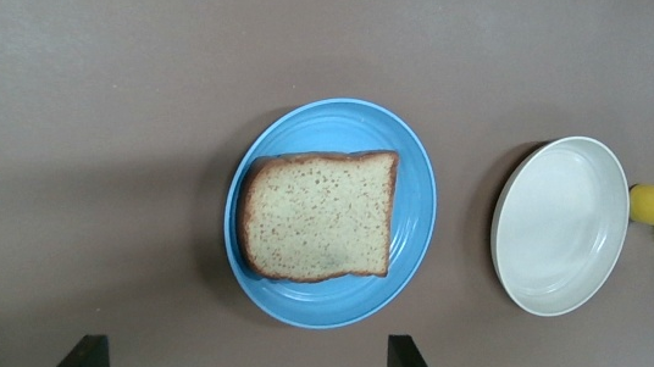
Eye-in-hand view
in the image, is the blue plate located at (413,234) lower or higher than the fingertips higher
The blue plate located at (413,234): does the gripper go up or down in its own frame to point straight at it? down
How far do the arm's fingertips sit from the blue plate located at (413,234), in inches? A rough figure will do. ~12 inches
